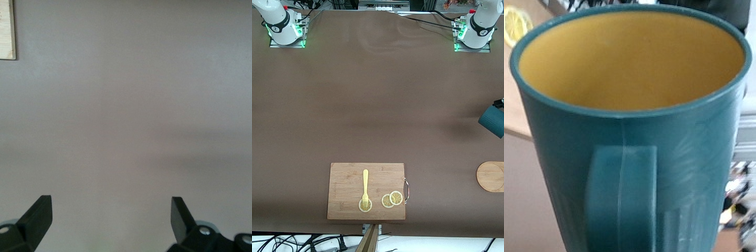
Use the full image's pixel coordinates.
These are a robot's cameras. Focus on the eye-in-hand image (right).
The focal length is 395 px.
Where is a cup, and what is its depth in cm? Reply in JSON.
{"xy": [634, 129], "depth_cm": 9.8}
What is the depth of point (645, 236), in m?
0.09
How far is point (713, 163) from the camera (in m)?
0.12
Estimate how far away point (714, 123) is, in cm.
10.8
